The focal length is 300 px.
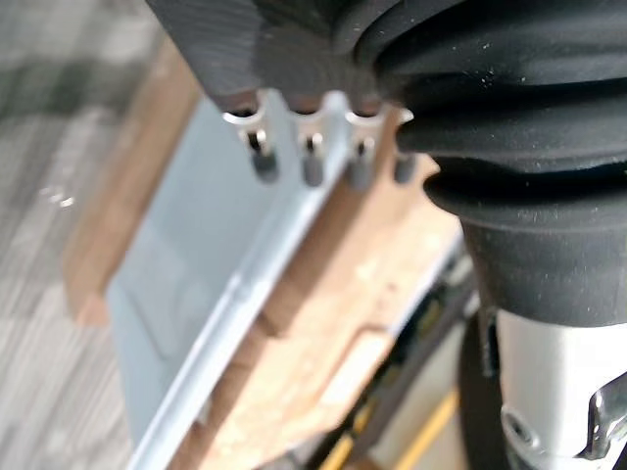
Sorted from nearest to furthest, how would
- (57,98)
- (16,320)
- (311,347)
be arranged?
(311,347), (57,98), (16,320)

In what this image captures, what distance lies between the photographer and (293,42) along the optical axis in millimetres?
74

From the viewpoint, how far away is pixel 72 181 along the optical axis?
53.1 centimetres

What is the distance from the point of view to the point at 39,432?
75.0cm

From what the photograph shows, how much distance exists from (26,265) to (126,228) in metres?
0.266

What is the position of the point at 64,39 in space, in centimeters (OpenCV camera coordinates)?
(-38.5, -30.4, 43.1)

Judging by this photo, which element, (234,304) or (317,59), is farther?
(234,304)

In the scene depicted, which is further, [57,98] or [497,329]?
[57,98]

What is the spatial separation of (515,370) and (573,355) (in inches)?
0.59

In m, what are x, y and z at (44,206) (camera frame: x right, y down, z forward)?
(-0.495, -0.067, 0.521)

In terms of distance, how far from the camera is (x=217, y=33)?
72mm

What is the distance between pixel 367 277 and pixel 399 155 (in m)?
0.240

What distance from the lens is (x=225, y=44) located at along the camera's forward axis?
7.5 cm

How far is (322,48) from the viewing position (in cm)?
7.6

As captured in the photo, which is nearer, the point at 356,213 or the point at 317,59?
the point at 317,59

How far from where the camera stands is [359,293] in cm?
37.1

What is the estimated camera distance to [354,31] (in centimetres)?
5.8

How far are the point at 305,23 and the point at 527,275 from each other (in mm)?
76

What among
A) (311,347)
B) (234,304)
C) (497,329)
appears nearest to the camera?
(497,329)

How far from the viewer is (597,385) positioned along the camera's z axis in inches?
2.65

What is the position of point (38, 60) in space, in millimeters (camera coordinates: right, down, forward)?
(-418, -270, 423)

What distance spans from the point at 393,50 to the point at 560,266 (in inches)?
2.23

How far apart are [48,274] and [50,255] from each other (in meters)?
0.046
